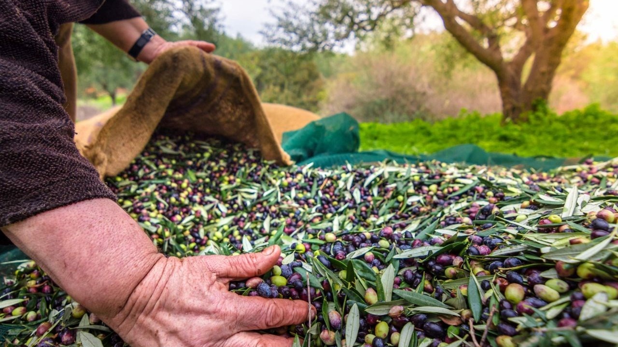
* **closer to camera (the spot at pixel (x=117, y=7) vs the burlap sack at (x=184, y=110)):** spot at pixel (x=117, y=7)
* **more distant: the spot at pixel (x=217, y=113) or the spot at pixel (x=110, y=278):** spot at pixel (x=217, y=113)
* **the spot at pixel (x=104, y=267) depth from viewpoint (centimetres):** 48.6
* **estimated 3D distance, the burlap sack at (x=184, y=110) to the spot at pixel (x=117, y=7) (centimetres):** 30.9
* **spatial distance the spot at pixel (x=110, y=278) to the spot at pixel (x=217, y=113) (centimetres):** 75.8
